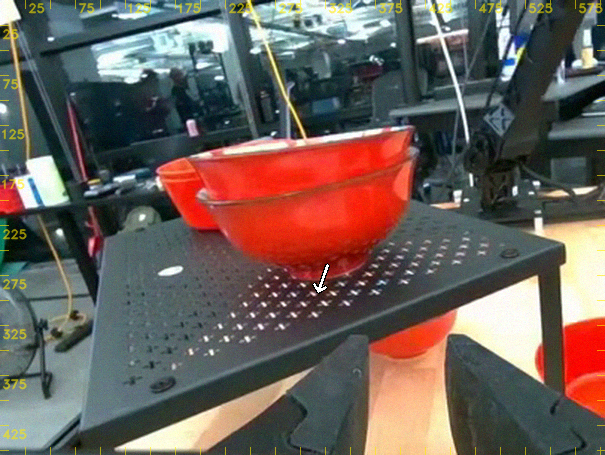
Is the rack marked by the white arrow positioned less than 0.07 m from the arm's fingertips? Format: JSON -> {"result": false}
